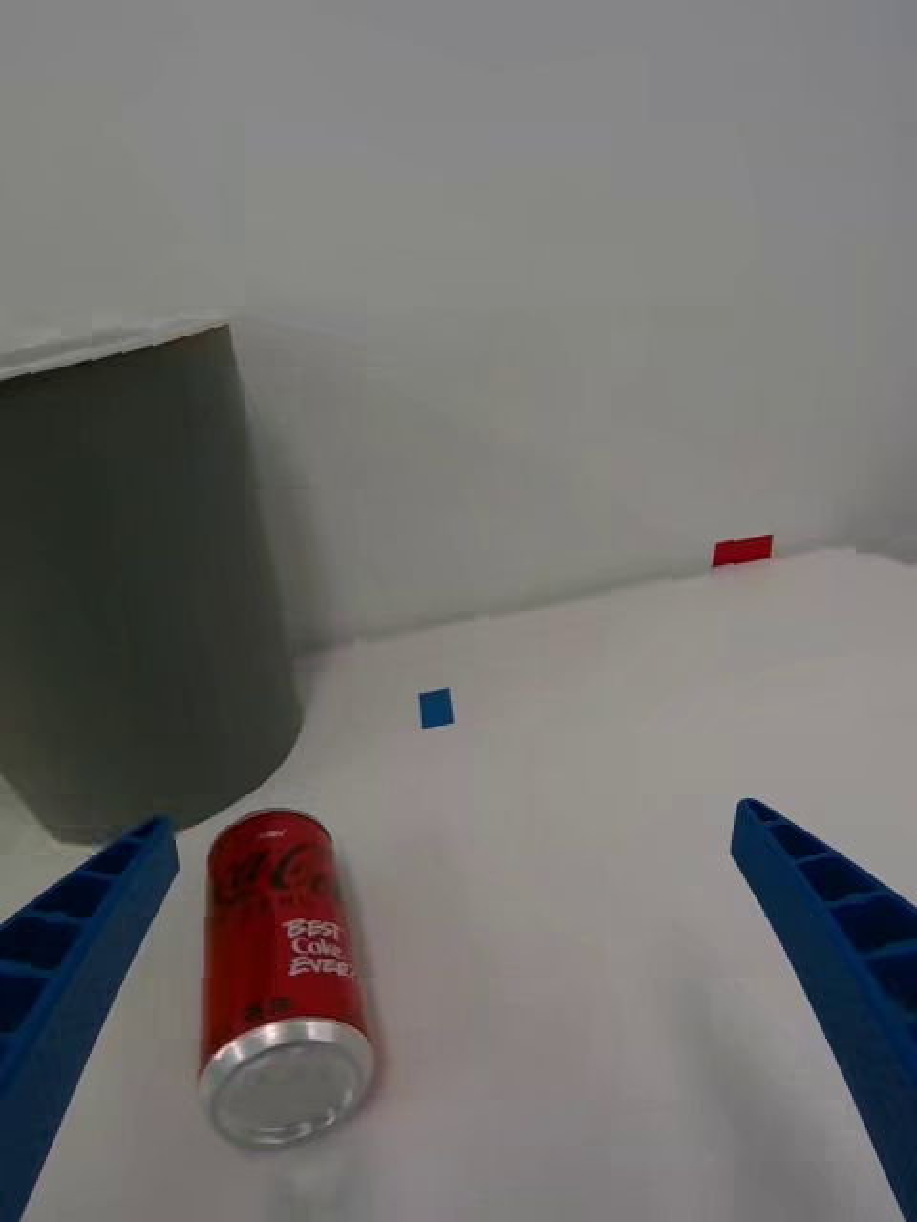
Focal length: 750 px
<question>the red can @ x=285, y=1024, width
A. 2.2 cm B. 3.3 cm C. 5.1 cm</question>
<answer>C</answer>
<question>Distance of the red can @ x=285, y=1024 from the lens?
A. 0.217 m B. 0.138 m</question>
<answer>A</answer>
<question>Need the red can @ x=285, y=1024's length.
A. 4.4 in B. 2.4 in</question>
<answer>A</answer>
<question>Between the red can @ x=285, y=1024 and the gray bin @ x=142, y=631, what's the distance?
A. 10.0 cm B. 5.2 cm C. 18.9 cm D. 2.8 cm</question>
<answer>C</answer>
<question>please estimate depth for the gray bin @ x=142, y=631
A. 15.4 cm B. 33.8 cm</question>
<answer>B</answer>
